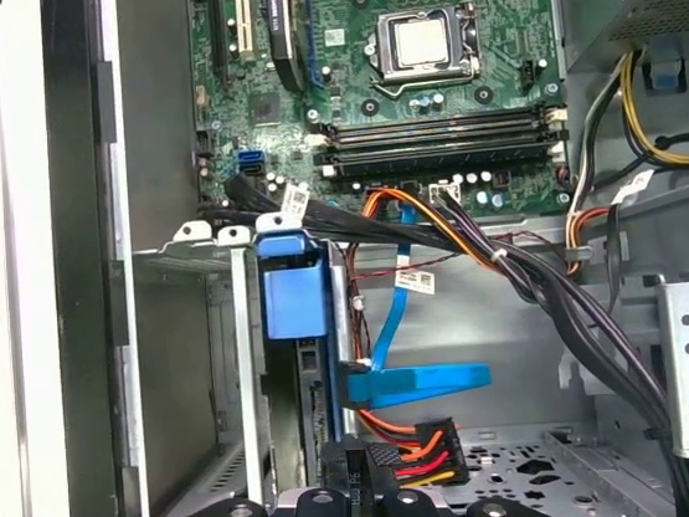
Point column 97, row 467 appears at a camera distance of 169 millimeters.
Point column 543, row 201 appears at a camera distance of 327 millimeters.
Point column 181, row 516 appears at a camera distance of 202 millimeters.
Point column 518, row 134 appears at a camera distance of 325 millimeters.
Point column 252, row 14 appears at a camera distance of 337 millimeters.
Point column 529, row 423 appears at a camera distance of 334 millimeters.
